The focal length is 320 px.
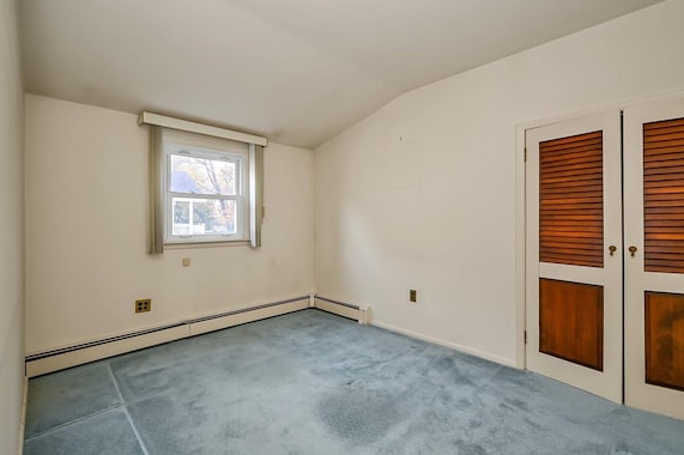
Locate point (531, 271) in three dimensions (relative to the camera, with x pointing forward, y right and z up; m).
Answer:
(2.53, 1.52, -0.35)

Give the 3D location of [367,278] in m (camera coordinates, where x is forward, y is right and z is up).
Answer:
(3.86, 0.31, -0.61)

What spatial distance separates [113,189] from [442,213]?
3.06 metres

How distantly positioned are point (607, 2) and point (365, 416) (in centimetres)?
303

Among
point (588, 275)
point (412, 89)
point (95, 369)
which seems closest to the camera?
point (588, 275)

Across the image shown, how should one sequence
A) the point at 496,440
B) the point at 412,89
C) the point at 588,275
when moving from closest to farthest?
1. the point at 496,440
2. the point at 588,275
3. the point at 412,89

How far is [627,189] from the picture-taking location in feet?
6.76

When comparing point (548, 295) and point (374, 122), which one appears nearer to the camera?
point (548, 295)

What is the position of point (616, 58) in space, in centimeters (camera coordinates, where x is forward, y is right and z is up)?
(210, 188, 116)

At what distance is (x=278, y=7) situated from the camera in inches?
83.6

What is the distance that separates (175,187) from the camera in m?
3.37

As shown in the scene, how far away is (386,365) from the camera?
8.87 ft

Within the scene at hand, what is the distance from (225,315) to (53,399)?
5.12ft

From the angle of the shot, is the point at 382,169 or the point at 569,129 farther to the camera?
the point at 382,169

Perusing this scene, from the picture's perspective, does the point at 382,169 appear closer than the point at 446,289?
No

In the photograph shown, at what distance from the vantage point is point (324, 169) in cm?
441

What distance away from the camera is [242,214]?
3.92 meters

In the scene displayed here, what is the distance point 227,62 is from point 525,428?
329 centimetres

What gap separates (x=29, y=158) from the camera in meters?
2.56

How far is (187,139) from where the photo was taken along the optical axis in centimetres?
338

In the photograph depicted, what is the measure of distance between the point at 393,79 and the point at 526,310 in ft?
7.87

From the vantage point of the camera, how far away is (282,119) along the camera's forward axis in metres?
3.58

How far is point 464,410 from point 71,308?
3.18 m
